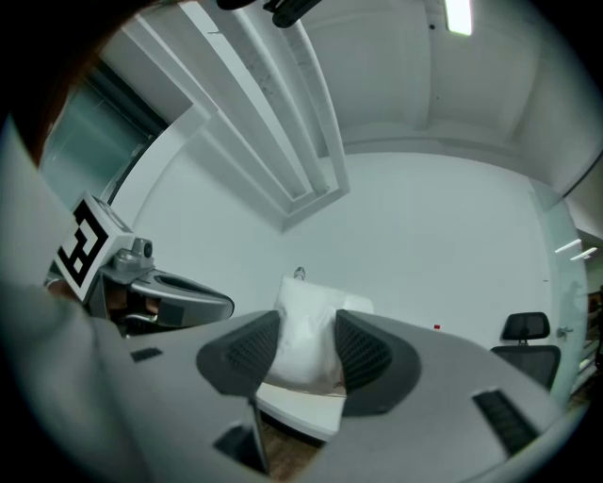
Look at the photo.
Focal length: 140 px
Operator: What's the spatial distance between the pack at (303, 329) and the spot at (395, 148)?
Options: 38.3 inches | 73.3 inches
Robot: 73.3 inches
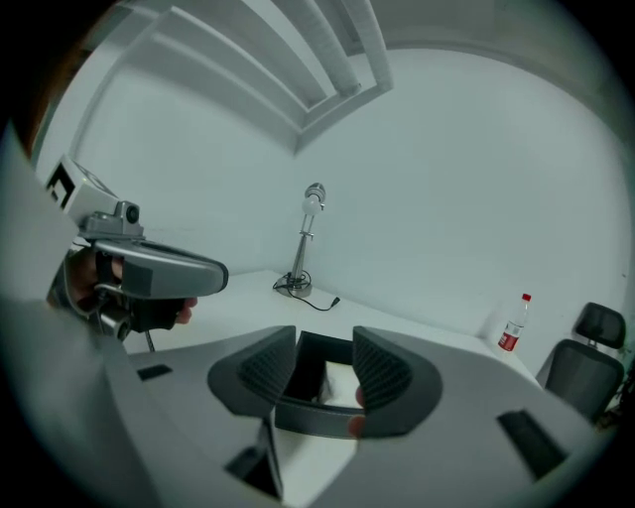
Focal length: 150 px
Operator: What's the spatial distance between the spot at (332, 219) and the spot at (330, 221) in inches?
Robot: 0.5 inches.
